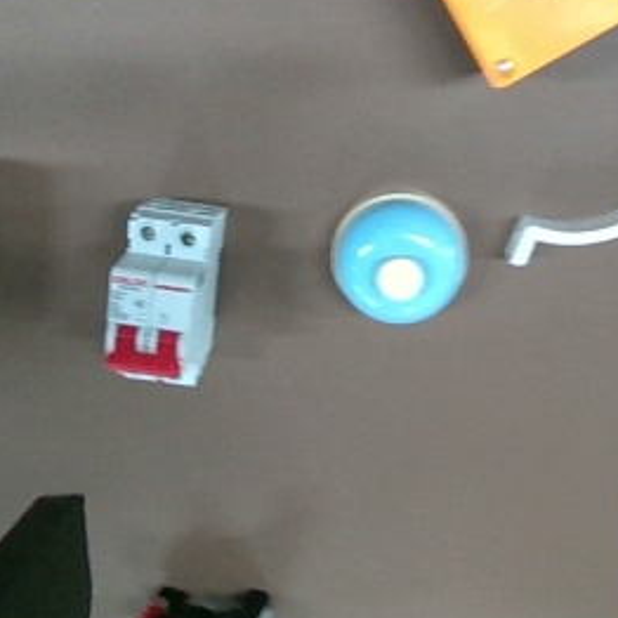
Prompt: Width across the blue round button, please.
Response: 6.1 cm.

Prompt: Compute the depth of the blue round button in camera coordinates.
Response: 41.0 cm.

